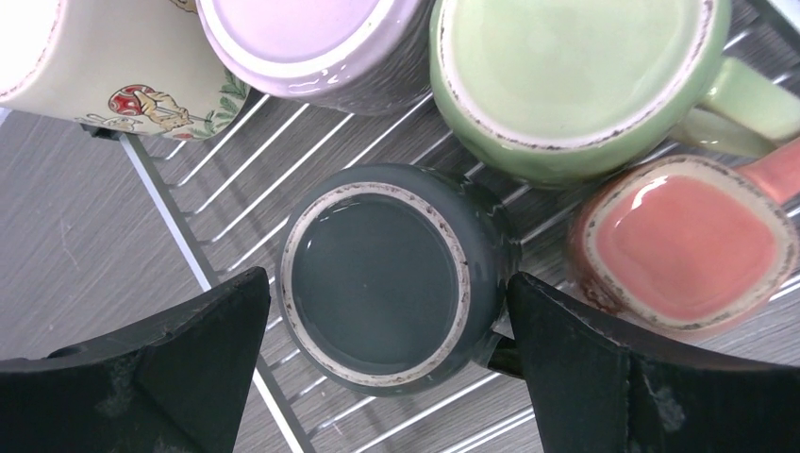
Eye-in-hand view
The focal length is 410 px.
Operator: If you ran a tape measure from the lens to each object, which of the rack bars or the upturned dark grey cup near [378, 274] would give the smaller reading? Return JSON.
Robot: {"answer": "the upturned dark grey cup"}
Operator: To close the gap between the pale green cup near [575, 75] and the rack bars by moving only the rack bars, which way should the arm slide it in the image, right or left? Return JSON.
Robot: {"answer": "right"}
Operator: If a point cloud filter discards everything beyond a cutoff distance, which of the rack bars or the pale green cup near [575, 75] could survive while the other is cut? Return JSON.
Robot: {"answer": "the pale green cup"}
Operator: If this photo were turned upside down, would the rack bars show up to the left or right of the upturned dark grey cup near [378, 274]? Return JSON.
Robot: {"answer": "right"}
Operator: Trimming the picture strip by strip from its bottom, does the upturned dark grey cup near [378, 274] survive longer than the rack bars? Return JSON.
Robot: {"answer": "no"}
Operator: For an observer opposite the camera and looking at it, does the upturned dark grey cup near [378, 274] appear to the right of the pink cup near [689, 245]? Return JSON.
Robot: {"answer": "yes"}
